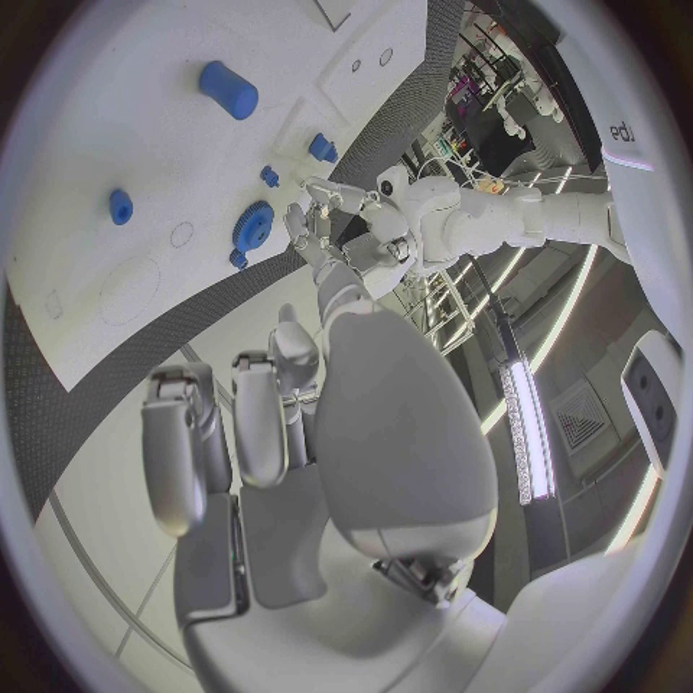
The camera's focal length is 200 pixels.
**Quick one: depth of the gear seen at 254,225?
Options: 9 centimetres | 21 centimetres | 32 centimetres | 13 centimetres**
21 centimetres

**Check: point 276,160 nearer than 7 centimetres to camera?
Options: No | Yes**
No

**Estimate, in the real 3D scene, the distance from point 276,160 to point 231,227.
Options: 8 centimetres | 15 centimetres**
8 centimetres

